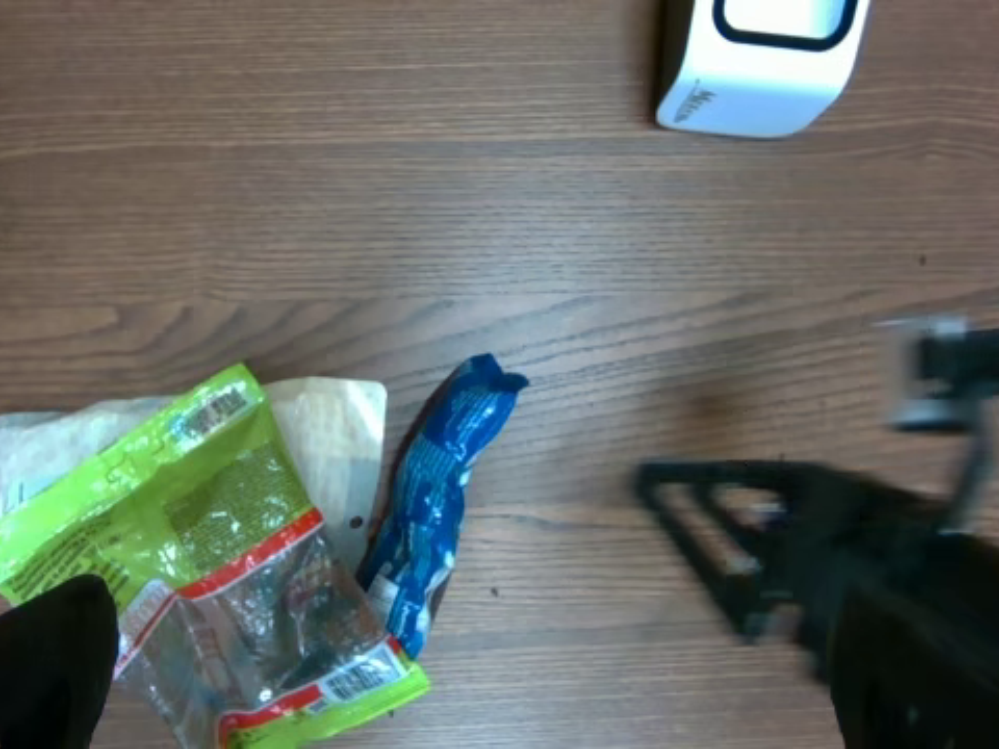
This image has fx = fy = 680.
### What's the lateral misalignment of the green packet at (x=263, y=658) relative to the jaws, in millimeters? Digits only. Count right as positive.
-94

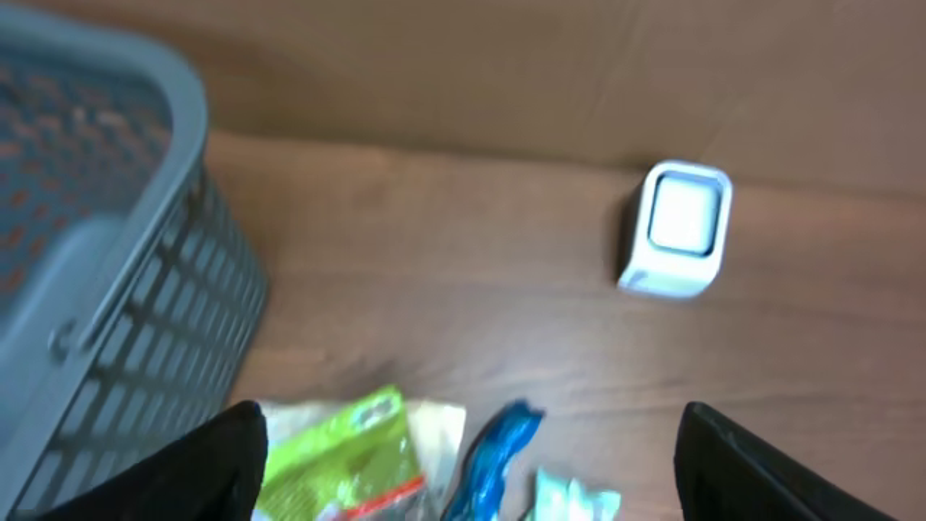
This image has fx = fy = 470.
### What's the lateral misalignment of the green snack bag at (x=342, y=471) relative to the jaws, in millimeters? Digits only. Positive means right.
-100

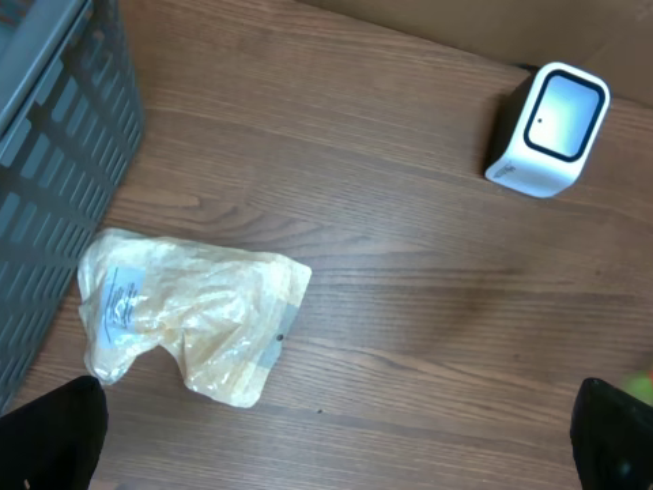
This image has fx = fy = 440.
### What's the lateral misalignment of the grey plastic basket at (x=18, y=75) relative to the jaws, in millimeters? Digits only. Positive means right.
-133

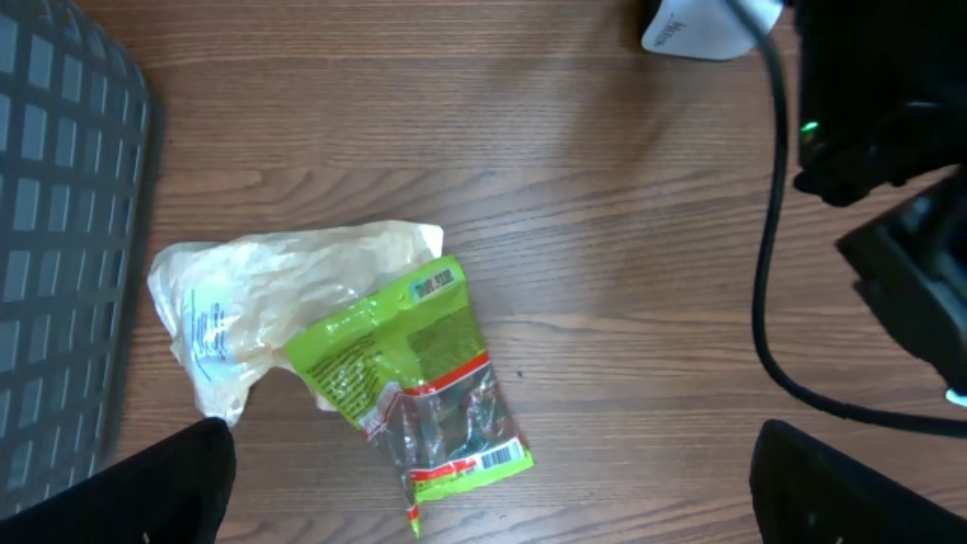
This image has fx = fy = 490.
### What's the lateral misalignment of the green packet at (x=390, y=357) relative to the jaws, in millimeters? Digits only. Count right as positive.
-71

